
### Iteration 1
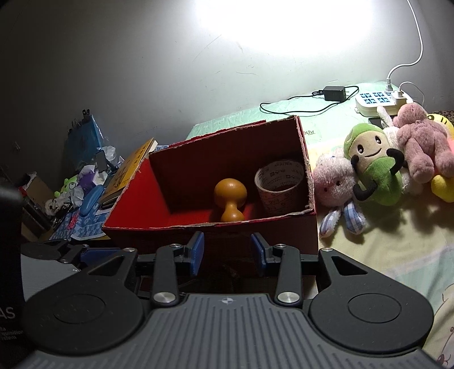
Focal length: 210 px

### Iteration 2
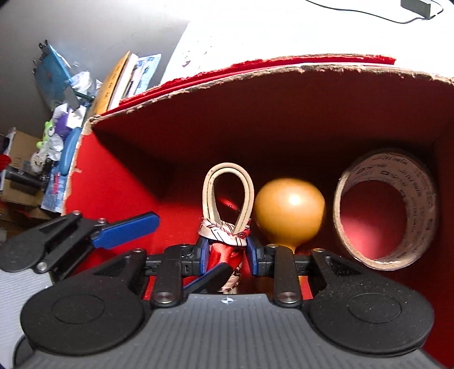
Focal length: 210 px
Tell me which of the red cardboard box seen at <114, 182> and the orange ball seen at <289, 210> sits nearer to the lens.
orange ball

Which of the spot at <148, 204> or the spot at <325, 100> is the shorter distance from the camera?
spot at <325, 100>

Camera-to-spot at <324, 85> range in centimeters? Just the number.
9.1

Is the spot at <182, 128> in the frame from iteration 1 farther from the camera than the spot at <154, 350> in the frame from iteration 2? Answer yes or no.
Yes.

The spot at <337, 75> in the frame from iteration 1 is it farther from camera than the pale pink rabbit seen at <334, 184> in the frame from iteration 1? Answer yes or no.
Yes.

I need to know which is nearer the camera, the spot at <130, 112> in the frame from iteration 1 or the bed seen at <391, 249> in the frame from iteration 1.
bed seen at <391, 249> in the frame from iteration 1

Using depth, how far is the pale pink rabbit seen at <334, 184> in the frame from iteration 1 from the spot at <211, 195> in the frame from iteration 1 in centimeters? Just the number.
21.8

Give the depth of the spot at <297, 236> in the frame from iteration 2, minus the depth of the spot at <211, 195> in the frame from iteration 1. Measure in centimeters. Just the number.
-25.8

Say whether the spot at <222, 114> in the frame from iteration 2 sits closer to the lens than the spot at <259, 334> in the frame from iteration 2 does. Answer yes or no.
No.

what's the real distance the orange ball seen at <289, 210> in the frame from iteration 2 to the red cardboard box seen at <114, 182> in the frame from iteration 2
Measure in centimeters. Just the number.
15.8

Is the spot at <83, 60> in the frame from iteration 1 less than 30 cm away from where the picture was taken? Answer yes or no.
No.

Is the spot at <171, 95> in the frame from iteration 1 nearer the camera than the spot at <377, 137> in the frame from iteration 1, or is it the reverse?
spot at <377, 137> in the frame from iteration 1

